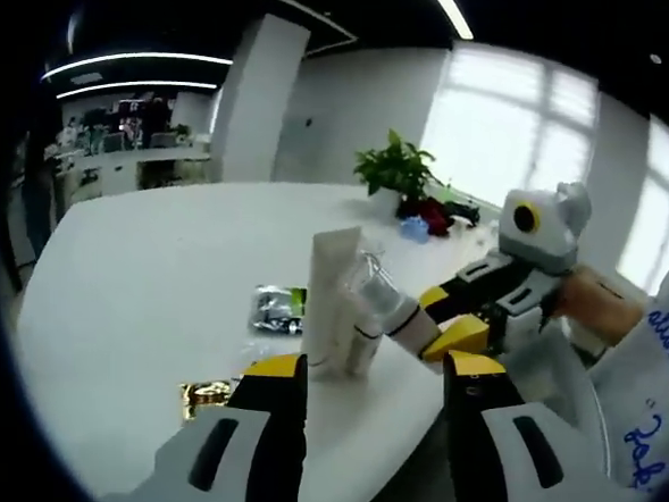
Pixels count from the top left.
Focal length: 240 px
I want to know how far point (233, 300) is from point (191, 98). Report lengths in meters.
Around 5.89 metres.
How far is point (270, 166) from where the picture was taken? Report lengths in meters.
Around 2.84 metres.
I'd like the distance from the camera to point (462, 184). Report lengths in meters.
Around 1.99 metres.
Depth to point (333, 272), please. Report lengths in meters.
Around 0.21 metres.
